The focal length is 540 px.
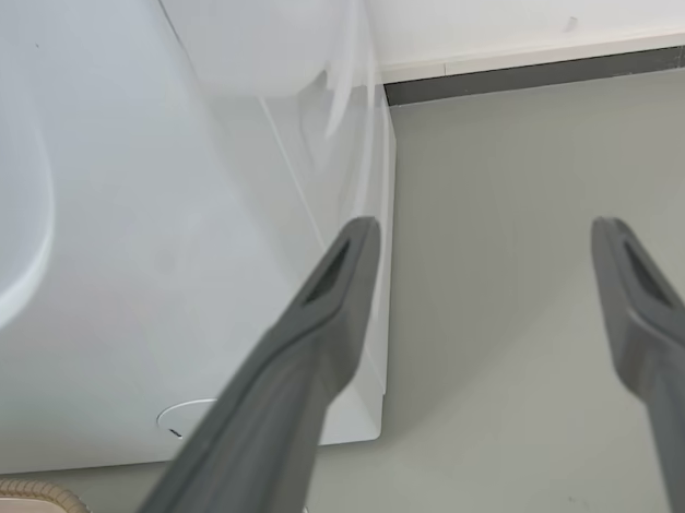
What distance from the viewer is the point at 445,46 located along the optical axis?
844mm

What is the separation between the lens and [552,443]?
0.50 metres

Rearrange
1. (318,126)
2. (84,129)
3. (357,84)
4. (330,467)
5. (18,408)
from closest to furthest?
(84,129) → (318,126) → (18,408) → (330,467) → (357,84)

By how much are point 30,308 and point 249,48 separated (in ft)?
0.69

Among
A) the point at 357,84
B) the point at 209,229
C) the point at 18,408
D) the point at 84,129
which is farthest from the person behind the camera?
the point at 357,84

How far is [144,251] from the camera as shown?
0.33 meters

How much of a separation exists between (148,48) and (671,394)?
23.2 cm

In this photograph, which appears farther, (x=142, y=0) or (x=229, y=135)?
(x=229, y=135)

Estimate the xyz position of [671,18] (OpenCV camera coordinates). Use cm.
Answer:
(51.1, -37.8, 73.4)

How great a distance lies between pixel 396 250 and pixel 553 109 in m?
0.37

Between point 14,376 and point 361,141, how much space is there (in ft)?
1.16

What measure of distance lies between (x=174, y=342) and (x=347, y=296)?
0.33 metres

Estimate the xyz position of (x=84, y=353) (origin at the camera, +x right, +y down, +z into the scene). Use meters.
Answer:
(-0.169, 0.063, 0.419)

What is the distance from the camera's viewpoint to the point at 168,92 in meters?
0.25

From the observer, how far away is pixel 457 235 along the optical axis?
2.297 feet

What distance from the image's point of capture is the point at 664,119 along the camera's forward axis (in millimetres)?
735

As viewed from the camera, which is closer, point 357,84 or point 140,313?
point 140,313

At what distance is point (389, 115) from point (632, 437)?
0.57 meters

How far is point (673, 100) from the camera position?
2.482 ft

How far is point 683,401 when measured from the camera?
0.230 feet

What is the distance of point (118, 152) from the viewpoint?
0.28m

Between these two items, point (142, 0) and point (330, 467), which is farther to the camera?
point (330, 467)

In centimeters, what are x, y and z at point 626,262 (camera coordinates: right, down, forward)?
(5.1, 0.2, 9.1)
